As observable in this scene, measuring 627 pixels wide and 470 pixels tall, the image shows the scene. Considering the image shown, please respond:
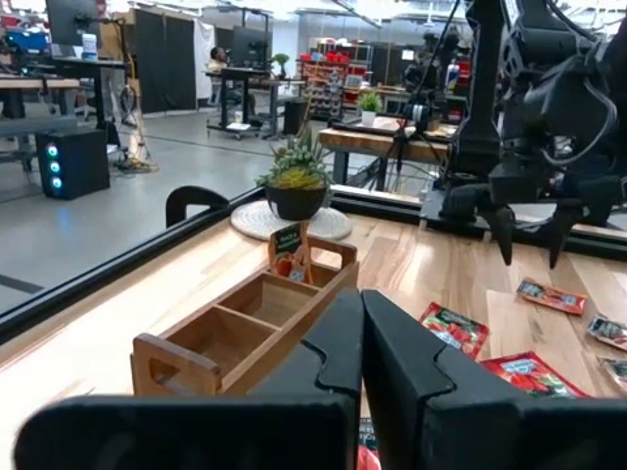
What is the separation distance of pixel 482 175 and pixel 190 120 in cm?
530.0

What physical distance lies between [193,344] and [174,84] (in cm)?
490.8

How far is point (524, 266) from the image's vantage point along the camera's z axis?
23.47 inches

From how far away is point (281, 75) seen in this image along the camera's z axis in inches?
179.37

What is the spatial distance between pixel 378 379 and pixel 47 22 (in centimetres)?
453.0

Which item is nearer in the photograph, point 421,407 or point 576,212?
point 421,407

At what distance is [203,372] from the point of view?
262 mm

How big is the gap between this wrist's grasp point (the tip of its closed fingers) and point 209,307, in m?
0.273

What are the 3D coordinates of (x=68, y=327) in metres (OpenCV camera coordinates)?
(-0.225, 0.085, 0.394)

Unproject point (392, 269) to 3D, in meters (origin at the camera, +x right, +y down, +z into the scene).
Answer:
(0.107, 0.047, 0.565)

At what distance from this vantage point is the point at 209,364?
0.863 feet

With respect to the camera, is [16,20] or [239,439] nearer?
[239,439]

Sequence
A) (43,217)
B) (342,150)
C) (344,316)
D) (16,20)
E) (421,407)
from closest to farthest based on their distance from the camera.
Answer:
(421,407)
(344,316)
(342,150)
(43,217)
(16,20)

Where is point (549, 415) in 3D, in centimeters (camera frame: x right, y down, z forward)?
(2.0, 1.5, 3.4)

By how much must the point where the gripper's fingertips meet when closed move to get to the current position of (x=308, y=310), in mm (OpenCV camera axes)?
(-18, 45, 261)

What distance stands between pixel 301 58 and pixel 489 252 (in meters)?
4.167

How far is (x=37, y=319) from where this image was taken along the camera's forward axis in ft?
1.311

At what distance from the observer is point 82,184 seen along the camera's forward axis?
134.66 inches

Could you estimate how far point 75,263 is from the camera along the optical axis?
232.7 cm

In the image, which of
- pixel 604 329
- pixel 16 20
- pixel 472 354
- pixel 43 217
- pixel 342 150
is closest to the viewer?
pixel 472 354

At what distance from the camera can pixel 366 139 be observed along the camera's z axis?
1.742m

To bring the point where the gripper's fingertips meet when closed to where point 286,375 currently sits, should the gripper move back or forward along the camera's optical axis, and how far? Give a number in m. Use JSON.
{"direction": "back", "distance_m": 0.046}

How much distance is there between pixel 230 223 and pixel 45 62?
384.3 cm

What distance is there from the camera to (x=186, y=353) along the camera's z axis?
0.274m

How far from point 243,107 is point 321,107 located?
111.6cm

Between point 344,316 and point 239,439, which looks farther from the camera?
point 344,316

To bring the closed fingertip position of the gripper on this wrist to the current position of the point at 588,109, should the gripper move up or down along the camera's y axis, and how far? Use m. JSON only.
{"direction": "up", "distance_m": 0.141}
